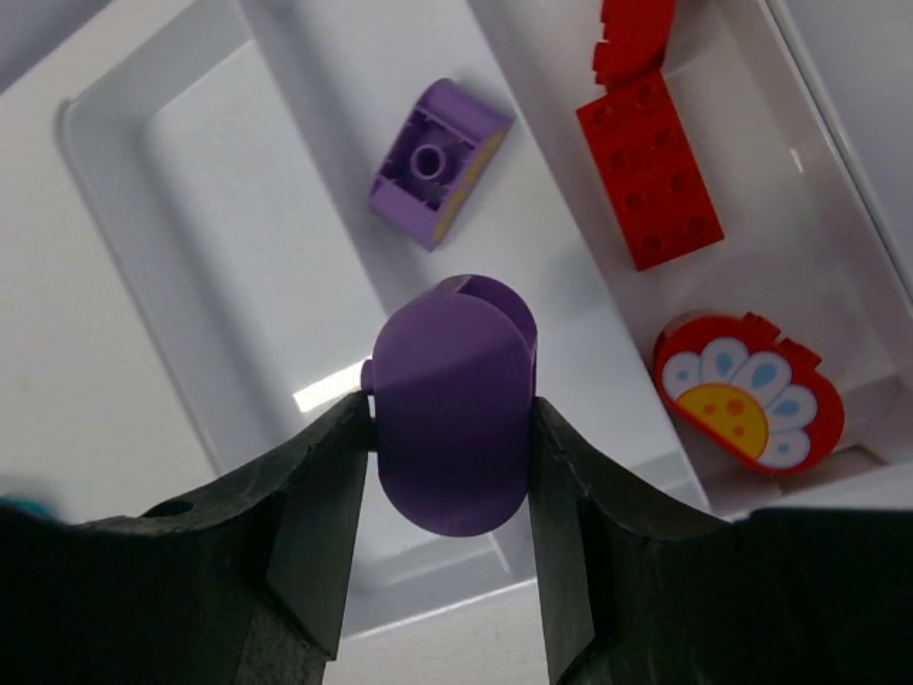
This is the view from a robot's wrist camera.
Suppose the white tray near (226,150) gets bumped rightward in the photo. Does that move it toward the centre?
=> Yes.
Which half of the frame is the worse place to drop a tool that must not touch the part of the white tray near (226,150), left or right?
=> Left.
